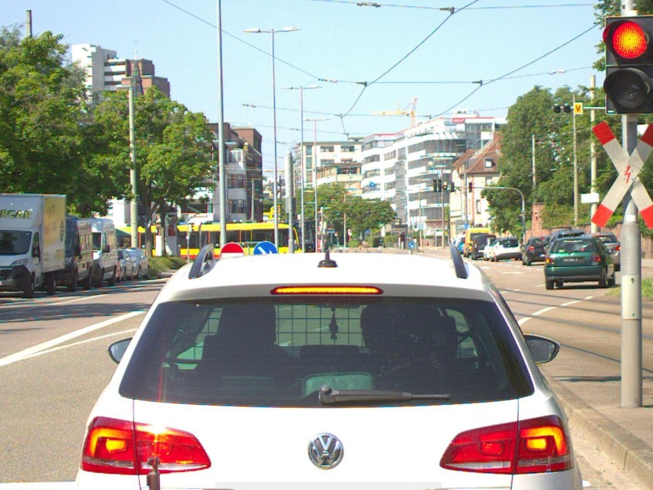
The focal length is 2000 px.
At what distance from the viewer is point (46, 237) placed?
6171 centimetres

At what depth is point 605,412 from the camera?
15.4 meters

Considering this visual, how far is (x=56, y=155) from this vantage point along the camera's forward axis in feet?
252

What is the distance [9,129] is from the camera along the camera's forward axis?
6696 centimetres

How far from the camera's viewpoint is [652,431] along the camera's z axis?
13801 mm

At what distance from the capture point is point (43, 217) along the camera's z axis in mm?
60867

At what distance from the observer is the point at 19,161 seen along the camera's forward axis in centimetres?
6751

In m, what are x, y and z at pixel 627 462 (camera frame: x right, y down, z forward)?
(1.97, 1.42, 13.04)

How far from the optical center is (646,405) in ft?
50.1

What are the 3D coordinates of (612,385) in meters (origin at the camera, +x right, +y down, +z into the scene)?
(2.55, 1.24, 17.71)

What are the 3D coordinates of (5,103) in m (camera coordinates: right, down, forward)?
(-10.39, -4.55, 65.01)

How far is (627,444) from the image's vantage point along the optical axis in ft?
43.5
